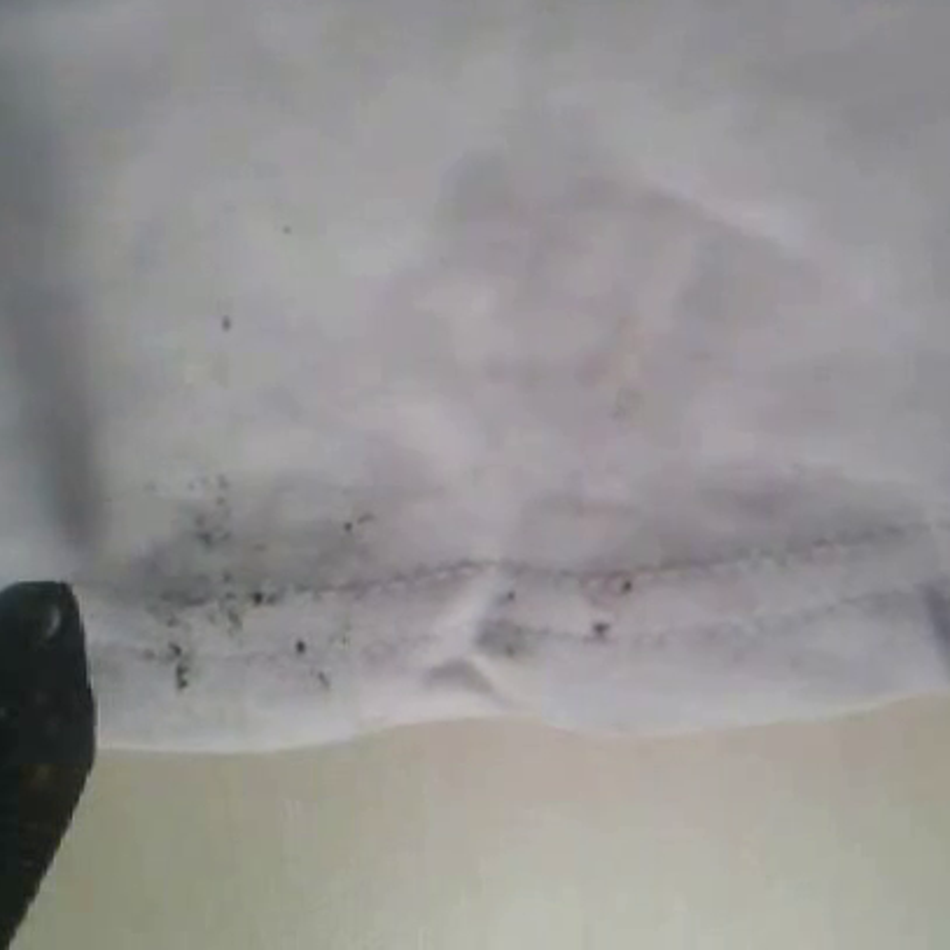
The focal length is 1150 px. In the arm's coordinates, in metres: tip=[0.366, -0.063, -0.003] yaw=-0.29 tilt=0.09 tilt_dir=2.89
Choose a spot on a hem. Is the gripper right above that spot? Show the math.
Hem: at (542, 624)
Where the gripper would land: (558, 618)
Offset right in the picture: about -0.002 m
Offset up in the picture: about -0.001 m
Picture right, in the arm's axes = (cos(yaw), sin(yaw)) = (cos(-0.29), sin(-0.29)) = (0.958, -0.286)
Picture up, in the arm's axes = (-sin(yaw), cos(yaw)) = (0.286, 0.958)
Move = offset right * picture right + offset up * picture up = -0.002 * (0.958, -0.286) + (-0.001) * (0.286, 0.958) = (-0.002, 0.000) m
Goal = tip + move = (0.366, -0.063) + (-0.002, 0.000) = (0.364, -0.063) m
Distance to move = sqrt((-0.002)^2 + 0.000^2) = 0.002 m
Lined up (within 0.02 m)? 0.002 < 0.02, so yes
